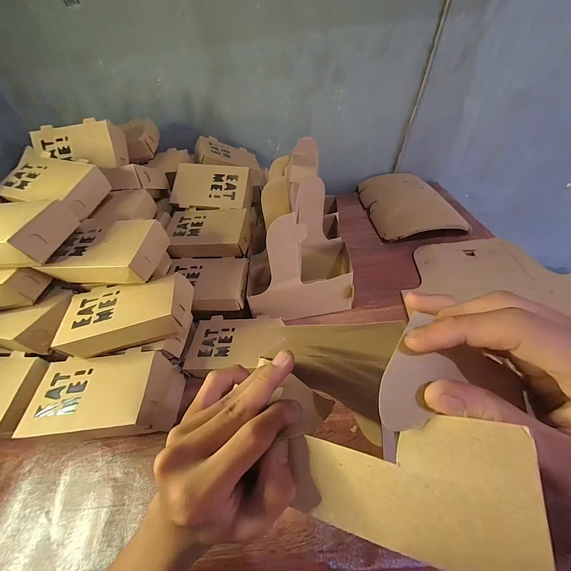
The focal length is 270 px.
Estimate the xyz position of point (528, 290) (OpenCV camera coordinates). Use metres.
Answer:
(0.432, 0.009, 0.479)

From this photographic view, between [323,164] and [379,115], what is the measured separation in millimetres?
185

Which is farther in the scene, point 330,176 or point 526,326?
point 330,176

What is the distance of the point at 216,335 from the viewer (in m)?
0.437

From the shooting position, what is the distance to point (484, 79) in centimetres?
67.0

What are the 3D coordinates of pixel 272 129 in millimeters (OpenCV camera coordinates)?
(-36, -423, 729)

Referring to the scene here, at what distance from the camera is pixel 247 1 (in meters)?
0.563

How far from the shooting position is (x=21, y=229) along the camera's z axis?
0.315m

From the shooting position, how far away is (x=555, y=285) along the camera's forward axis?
470 mm

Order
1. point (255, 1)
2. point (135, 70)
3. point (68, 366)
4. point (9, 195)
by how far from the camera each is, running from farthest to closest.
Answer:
point (135, 70), point (255, 1), point (9, 195), point (68, 366)

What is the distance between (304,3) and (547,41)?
60.7cm

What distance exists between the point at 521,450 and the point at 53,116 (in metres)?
1.040

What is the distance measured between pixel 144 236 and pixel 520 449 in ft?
1.343

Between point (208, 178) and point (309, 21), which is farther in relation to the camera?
point (309, 21)

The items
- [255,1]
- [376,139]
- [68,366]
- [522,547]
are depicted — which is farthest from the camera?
[376,139]

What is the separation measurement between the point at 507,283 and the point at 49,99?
44.03 inches

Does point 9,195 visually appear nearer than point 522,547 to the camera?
No

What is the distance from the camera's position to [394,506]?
0.125m

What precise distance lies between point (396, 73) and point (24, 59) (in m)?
0.874

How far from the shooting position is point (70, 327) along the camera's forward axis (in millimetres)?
337

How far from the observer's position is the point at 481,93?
68.7 centimetres

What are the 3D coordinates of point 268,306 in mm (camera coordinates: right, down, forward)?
(-29, 35, 449)

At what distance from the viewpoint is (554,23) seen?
2.032ft
